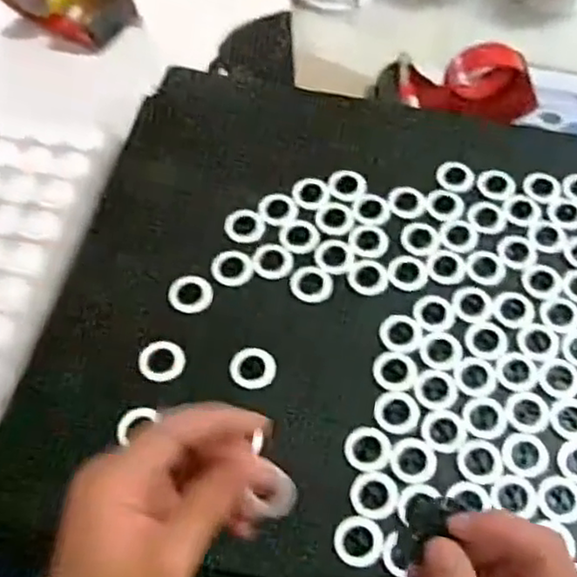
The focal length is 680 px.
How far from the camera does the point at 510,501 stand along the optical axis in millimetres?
404

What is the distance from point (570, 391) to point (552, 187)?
6.84 inches

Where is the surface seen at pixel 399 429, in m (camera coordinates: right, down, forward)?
(0.071, 0.090, 0.426)

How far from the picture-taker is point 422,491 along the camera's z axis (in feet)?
1.335

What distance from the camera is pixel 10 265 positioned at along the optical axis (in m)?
0.509

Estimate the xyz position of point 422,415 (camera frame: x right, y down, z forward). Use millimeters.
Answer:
(87, 82, 431)

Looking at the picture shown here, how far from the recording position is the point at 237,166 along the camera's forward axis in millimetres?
558

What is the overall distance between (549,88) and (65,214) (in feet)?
1.598

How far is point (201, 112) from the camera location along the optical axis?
23.37 inches

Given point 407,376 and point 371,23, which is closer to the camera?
point 407,376

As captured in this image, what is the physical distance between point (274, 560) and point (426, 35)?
54.3cm

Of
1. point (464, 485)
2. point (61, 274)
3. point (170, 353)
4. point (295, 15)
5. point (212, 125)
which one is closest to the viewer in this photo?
point (464, 485)

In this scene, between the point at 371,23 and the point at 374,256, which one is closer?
the point at 374,256

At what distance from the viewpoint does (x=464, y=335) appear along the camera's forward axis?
0.460 meters

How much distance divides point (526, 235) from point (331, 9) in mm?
355

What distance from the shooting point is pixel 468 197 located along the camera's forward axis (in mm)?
523

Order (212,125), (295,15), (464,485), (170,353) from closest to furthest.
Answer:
(464,485) → (170,353) → (212,125) → (295,15)

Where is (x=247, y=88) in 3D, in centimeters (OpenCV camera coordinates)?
(-3.7, -18.3, 63.7)

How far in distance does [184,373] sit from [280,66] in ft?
1.185

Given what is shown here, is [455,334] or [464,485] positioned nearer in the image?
[464,485]

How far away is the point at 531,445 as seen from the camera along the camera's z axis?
41.9 cm

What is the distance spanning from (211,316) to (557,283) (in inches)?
9.83

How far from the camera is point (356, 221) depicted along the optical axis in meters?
0.511
